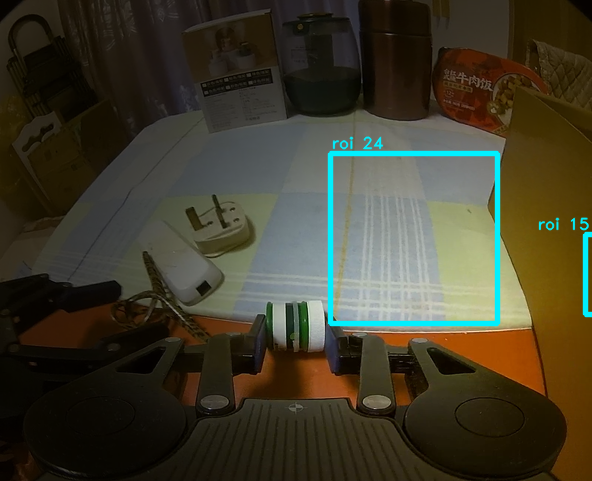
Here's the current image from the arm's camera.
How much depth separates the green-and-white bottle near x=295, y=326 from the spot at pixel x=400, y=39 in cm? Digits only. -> 14.3
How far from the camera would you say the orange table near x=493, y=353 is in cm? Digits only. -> 14.4
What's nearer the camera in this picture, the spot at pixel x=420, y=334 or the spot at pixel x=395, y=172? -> spot at pixel x=420, y=334
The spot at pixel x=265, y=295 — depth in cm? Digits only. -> 20.3
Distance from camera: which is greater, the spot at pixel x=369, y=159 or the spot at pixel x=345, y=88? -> spot at pixel x=345, y=88
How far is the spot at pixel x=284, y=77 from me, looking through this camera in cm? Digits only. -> 36.6
